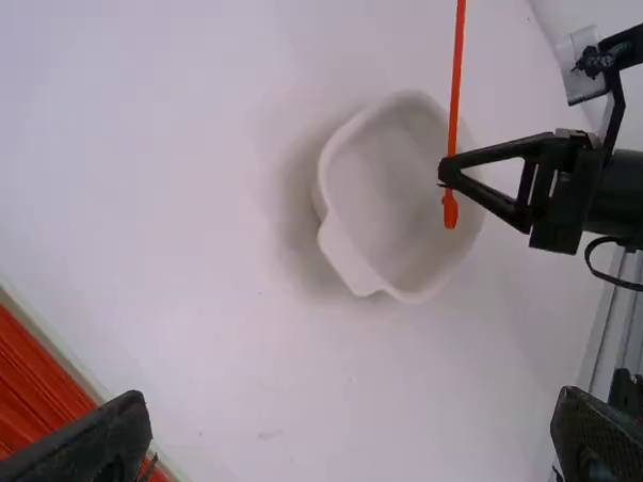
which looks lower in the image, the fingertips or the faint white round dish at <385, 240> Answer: the fingertips
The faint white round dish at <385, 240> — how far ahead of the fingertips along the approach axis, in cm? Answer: approximately 26.1cm
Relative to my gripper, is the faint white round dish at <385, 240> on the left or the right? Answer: right
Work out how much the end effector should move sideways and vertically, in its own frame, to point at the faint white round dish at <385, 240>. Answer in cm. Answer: right by 3.0cm, down by 7.1cm
